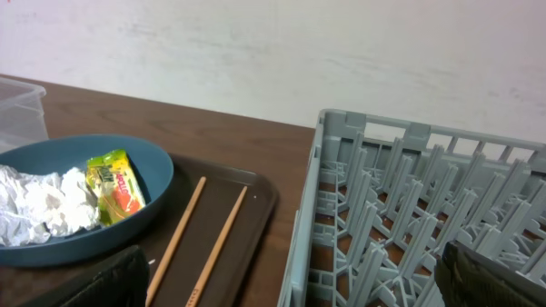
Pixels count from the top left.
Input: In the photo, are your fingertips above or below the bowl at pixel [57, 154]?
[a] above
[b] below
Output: [b] below
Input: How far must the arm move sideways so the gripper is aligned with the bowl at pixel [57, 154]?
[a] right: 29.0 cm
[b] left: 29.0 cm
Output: [b] left: 29.0 cm
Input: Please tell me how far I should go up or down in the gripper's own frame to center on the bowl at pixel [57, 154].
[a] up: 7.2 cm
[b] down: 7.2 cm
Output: [b] down: 7.2 cm
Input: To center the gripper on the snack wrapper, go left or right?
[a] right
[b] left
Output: [b] left
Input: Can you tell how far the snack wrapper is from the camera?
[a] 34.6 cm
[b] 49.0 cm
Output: [a] 34.6 cm
